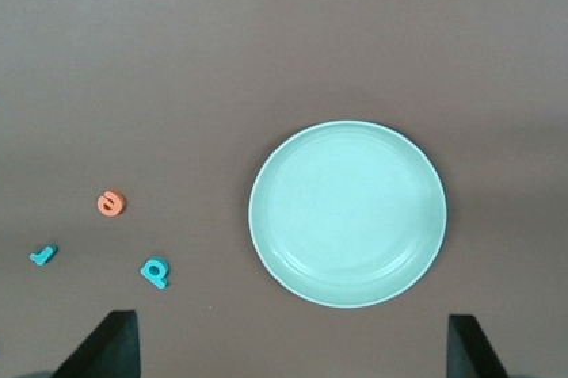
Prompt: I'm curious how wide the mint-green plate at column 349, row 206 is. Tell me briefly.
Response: Approximately 19.8 cm.

